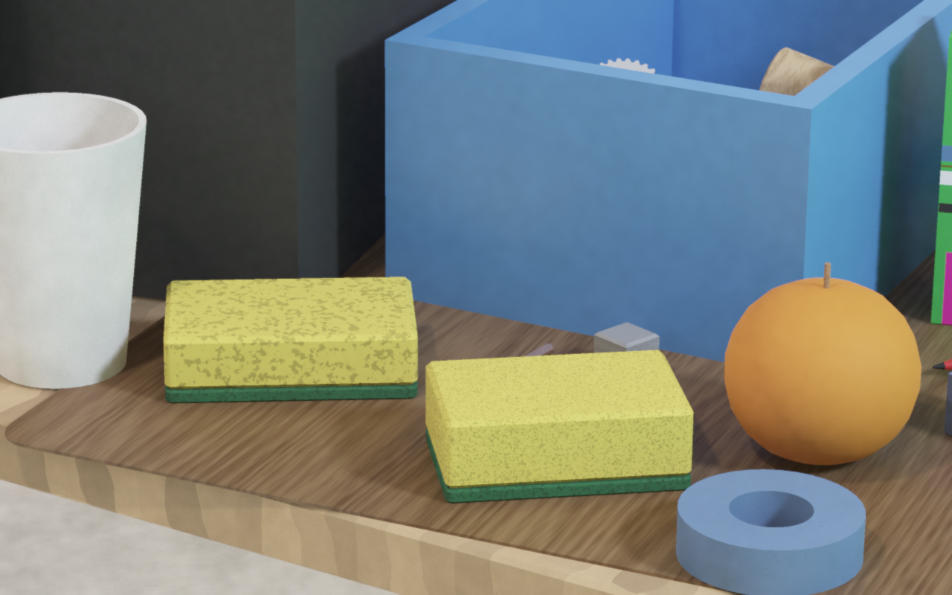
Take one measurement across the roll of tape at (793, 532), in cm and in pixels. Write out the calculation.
True span ≈ 6.9 cm
Edges: (677, 532), (864, 532)
Apparent span = 864 − 677 = 187 px
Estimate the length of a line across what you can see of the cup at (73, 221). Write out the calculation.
True span ≈ 12.6 cm
Edges: (73, 93), (73, 387)
Apparent span = 387 − 93 = 294 px
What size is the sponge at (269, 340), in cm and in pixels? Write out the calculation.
True span ≈ 10.4 cm
Edges: (163, 342), (416, 338)
Apparent span = √((416 − 163)² + (342 − 338)²) = 253 px
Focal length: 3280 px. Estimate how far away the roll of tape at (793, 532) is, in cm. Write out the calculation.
Depth = focal length × true span / apparent span = 3280 × 6.9 / 187 = 121.0 cm
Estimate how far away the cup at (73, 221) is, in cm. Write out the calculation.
Depth = focal length × true span / apparent span = 3280 × 12.6 / 294 = 140.6 cm
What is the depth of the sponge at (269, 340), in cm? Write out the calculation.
Depth = focal length × true span / apparent span = 3280 × 10.4 / 253 = 134.8 cm
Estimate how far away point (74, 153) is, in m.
1.331
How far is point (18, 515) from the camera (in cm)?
297.7
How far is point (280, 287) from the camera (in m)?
1.409
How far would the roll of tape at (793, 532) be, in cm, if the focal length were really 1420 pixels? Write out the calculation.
Depth = focal length × true span / apparent span = 1420 × 6.9 / 187 = 52.4 cm
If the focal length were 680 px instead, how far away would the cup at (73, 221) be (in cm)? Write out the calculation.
Depth = focal length × true span / apparent span = 680 × 12.6 / 294 = 29.1 cm
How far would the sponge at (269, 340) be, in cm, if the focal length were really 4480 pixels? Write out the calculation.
Depth = focal length × true span / apparent span = 4480 × 10.4 / 253 = 184.2 cm
